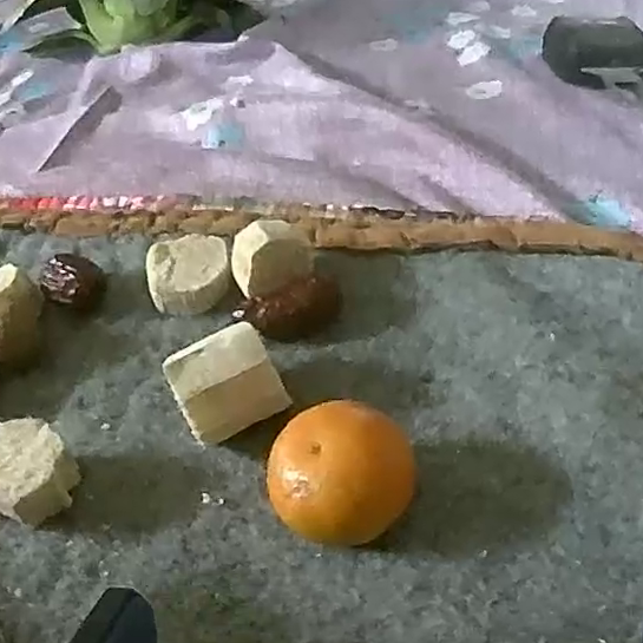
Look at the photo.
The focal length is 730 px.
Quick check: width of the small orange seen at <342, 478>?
around 3 centimetres
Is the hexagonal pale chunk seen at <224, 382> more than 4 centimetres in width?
nope
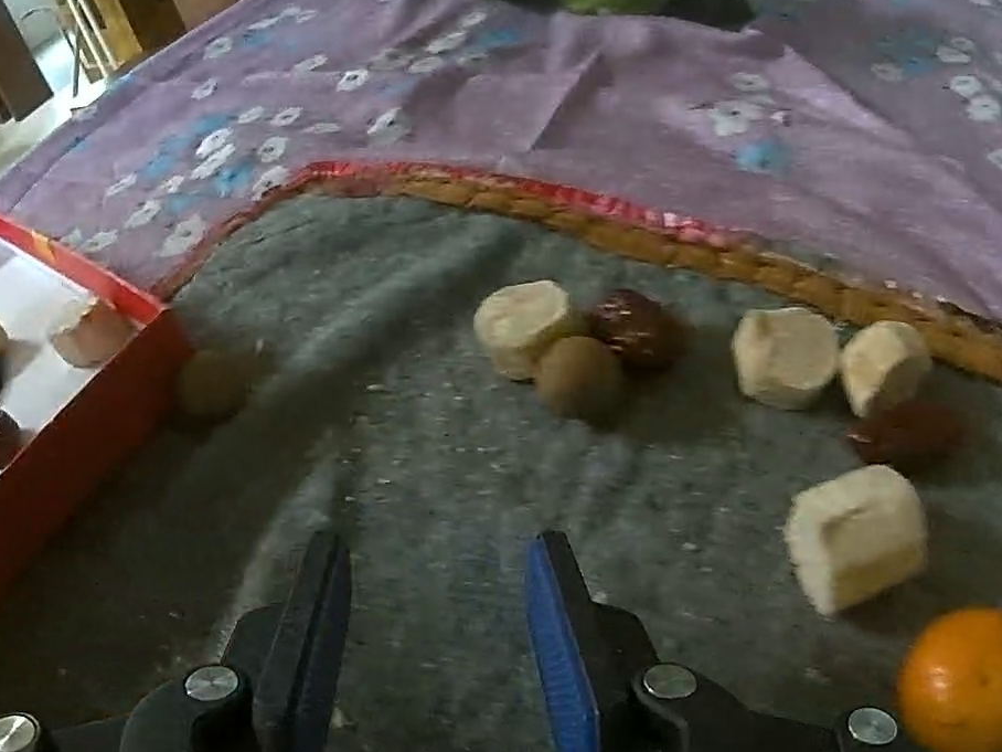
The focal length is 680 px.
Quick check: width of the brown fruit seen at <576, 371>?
around 2 centimetres
